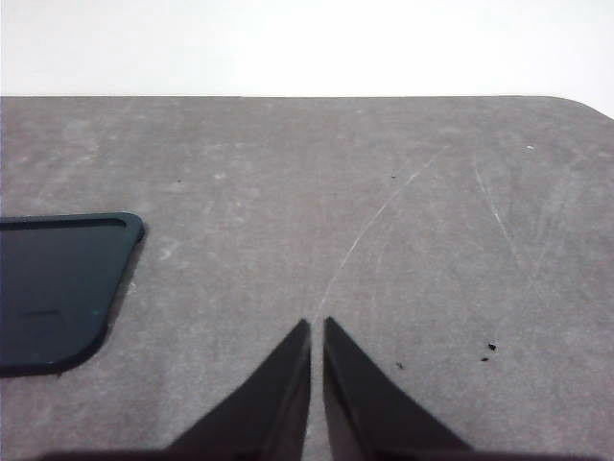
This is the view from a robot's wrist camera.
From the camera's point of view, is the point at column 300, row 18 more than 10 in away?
Yes.
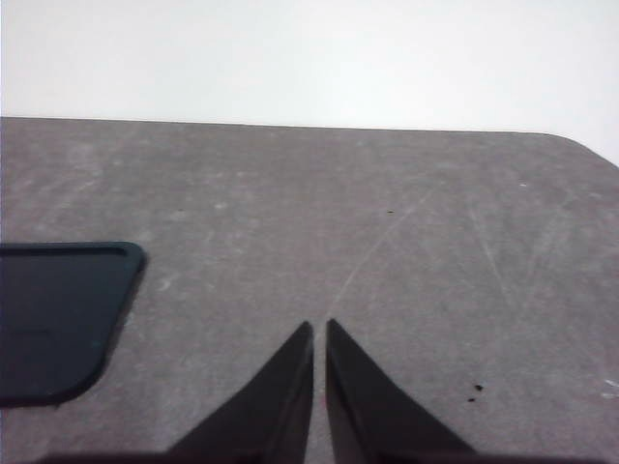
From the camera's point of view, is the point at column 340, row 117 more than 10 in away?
Yes.
